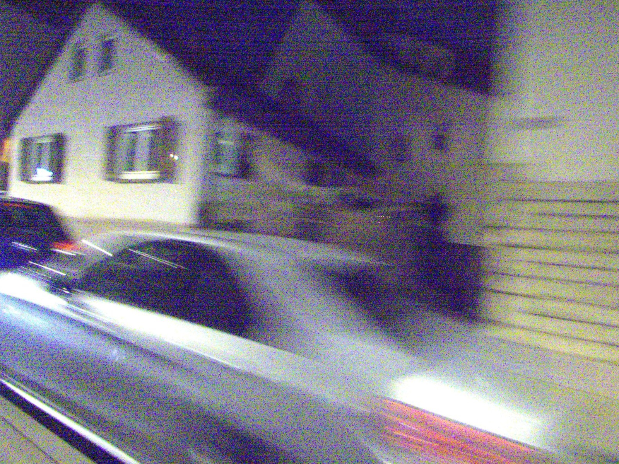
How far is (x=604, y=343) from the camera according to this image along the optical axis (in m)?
4.28

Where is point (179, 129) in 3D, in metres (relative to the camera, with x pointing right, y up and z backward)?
(-2.78, 2.11, -8.29)

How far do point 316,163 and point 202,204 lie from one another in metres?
4.61

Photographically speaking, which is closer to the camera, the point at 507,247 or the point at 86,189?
the point at 507,247

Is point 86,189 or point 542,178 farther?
point 86,189

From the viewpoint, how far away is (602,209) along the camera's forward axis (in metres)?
4.35

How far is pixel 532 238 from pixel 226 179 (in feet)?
20.5

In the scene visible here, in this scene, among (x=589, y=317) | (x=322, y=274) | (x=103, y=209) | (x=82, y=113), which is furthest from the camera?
(x=82, y=113)

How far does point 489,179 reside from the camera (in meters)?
17.5

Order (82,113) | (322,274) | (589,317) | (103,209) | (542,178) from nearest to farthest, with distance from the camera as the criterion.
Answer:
1. (322,274)
2. (589,317)
3. (542,178)
4. (103,209)
5. (82,113)

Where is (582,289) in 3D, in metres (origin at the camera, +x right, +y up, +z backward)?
(3.21, -0.65, -4.43)

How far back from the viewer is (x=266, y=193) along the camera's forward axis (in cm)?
991

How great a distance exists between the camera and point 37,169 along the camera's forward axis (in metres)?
12.0

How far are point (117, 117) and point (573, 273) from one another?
9.83 metres

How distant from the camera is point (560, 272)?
4525 millimetres

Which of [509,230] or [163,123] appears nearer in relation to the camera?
[509,230]

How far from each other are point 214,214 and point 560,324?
6419 millimetres

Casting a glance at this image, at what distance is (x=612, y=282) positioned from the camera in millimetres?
4255

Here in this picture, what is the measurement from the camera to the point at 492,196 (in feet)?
57.8

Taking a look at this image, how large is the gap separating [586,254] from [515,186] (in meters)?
1.11

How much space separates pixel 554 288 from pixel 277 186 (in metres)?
7.13

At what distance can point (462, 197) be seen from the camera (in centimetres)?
1695

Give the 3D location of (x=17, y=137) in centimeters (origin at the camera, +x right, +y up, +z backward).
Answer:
(-927, 288, -1239)
